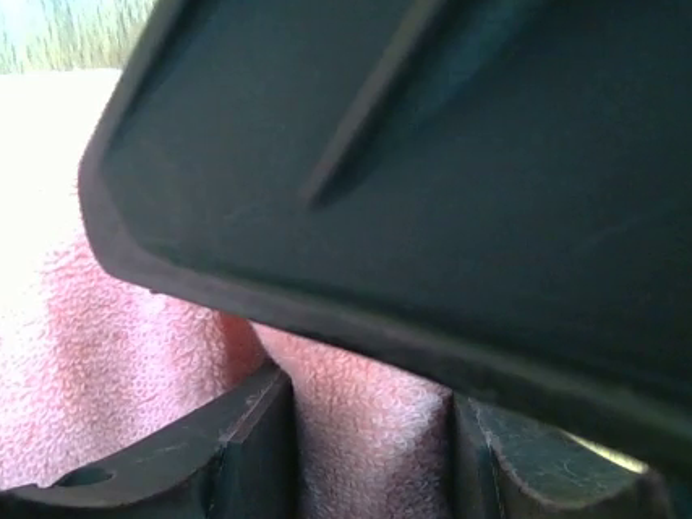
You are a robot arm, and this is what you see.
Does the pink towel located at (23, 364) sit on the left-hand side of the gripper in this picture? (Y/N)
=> Y
